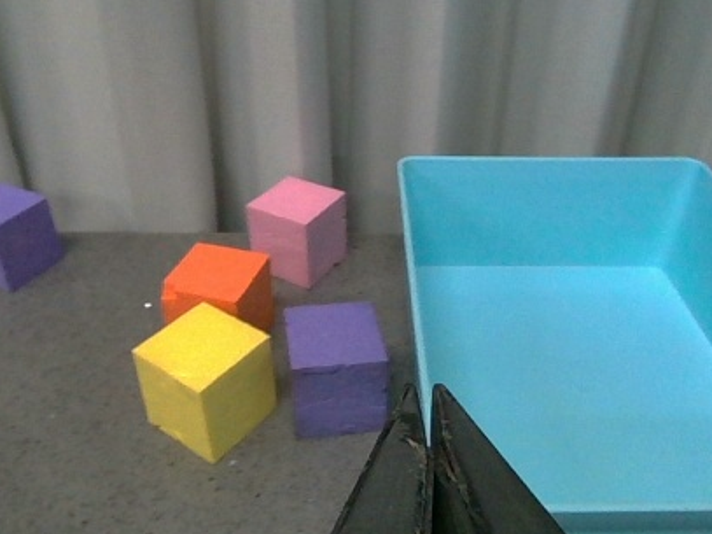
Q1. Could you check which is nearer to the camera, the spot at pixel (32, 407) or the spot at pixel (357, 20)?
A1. spot at pixel (32, 407)

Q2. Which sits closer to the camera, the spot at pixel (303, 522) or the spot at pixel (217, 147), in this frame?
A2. spot at pixel (303, 522)

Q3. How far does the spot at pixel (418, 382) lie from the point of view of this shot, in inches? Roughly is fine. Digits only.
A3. 14

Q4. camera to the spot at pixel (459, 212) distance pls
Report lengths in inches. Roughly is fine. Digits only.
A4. 22

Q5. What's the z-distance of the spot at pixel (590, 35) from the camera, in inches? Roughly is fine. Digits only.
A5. 22

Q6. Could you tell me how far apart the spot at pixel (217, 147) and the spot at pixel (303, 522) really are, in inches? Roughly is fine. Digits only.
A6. 15

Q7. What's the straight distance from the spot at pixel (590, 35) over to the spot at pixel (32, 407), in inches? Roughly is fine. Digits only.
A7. 20

